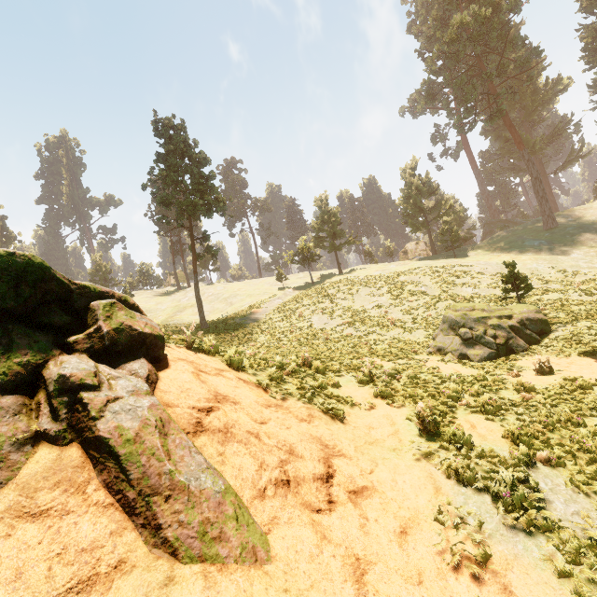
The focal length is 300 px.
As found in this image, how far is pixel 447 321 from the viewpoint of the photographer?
54.6 feet

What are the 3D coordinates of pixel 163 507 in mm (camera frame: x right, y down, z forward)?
(-1903, 2957, 4215)

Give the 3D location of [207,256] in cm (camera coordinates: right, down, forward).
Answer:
(-1915, -874, 6284)

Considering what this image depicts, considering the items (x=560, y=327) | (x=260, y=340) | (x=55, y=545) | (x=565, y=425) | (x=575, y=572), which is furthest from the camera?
(x=260, y=340)

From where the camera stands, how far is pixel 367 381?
39.0 ft

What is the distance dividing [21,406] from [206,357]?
4597 mm

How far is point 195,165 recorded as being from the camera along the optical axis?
33.6 m

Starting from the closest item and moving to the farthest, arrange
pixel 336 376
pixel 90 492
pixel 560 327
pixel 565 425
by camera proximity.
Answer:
1. pixel 90 492
2. pixel 565 425
3. pixel 336 376
4. pixel 560 327

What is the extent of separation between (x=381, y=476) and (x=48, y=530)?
5858mm

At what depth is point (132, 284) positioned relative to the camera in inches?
2576

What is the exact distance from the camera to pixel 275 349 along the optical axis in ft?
69.4

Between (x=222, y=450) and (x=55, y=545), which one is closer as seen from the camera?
(x=55, y=545)

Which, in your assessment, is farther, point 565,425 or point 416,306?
point 416,306

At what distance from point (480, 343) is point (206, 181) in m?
31.0

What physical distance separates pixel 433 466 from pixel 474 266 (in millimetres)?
32474

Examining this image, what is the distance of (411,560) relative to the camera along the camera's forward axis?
4.95m

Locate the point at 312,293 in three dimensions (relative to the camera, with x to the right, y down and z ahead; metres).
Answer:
(1.74, -0.62, 35.88)

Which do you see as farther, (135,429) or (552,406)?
(552,406)

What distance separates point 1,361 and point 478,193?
93387mm

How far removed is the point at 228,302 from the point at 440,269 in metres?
29.0

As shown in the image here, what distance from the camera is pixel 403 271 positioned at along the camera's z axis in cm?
3603

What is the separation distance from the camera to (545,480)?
6379 millimetres

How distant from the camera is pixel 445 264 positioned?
36312 millimetres
